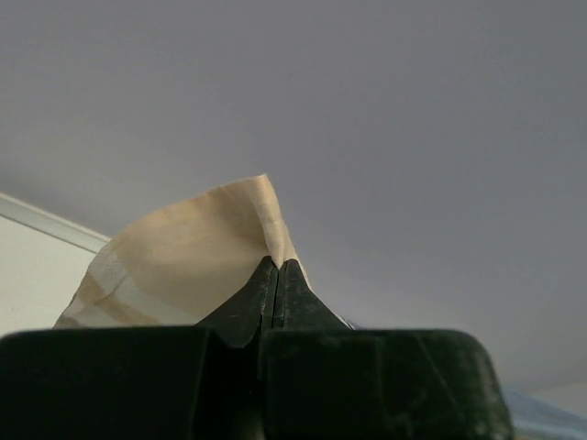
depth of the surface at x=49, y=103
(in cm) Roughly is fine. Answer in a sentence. In camera coordinates, the surface at x=49, y=103 has a depth of 36 cm.
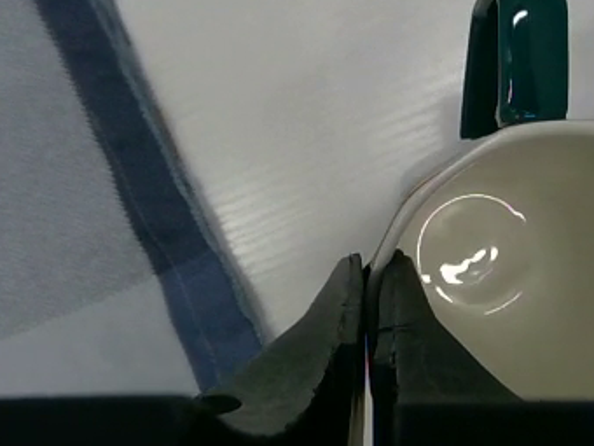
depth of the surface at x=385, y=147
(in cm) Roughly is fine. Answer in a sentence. In camera coordinates, the surface at x=385, y=147 has a depth of 29 cm.
